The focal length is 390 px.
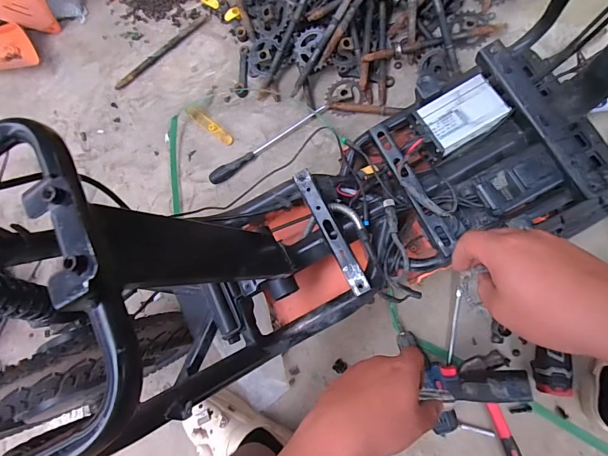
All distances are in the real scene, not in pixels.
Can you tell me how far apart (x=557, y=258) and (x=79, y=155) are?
1.177 meters

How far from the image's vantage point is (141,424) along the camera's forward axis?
0.383 metres

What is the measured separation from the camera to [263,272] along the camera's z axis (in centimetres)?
59.9

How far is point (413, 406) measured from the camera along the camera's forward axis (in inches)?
13.30

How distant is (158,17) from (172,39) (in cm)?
8.2

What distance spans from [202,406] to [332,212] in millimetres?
524

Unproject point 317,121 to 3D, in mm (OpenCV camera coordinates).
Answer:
(31, -247, 889)

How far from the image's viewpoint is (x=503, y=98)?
523mm

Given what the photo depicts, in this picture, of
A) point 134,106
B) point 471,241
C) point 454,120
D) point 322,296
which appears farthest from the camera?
point 134,106

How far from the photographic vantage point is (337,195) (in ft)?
1.798

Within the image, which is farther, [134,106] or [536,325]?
[134,106]

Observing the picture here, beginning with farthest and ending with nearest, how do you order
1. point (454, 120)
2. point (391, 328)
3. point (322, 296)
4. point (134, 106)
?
1. point (134, 106)
2. point (391, 328)
3. point (322, 296)
4. point (454, 120)

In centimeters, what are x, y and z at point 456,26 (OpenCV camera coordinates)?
(33.5, -44.3, 84.6)

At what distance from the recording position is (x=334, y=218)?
1.762 feet

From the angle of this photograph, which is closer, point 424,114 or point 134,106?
point 424,114

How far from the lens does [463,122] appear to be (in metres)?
0.509

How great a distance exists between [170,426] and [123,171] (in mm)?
643

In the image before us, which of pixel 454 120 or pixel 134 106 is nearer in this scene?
pixel 454 120

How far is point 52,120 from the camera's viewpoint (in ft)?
3.644

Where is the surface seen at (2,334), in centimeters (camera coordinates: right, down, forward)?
(-78.5, 27.7, 100.5)

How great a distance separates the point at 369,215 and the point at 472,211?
0.456 ft

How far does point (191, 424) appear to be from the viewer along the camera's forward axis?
790 millimetres

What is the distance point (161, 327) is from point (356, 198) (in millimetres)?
366
